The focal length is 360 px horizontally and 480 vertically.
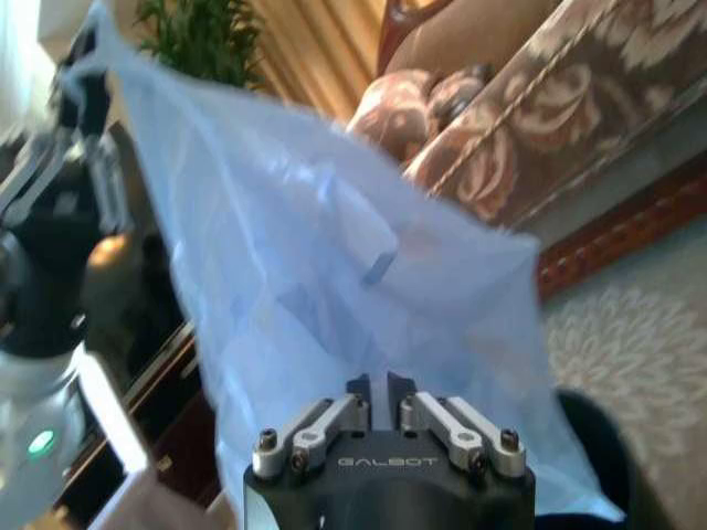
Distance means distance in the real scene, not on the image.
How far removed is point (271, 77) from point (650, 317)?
2496 mm

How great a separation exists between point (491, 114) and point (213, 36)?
5.665ft

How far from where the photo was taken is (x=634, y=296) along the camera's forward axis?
30.77 inches

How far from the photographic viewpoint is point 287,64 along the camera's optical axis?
2533mm

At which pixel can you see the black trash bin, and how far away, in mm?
(601, 447), 406 mm

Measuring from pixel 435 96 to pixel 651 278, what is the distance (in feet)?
2.790

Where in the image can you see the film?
(331, 277)

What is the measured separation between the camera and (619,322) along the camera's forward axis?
2.539 feet

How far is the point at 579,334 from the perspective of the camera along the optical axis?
0.836m

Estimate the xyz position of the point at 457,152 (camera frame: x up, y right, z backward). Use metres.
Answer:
(0.197, 0.223, -0.795)

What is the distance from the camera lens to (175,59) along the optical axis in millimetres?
1885

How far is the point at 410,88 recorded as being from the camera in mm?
1292

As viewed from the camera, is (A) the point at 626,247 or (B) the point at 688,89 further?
(A) the point at 626,247

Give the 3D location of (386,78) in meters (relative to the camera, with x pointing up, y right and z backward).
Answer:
(0.573, 0.114, -1.420)

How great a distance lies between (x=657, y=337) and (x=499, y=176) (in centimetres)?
38.0

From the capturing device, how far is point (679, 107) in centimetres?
58.5

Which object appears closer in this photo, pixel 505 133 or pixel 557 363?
pixel 505 133

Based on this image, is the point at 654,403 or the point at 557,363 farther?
the point at 557,363

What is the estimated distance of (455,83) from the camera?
4.315 ft
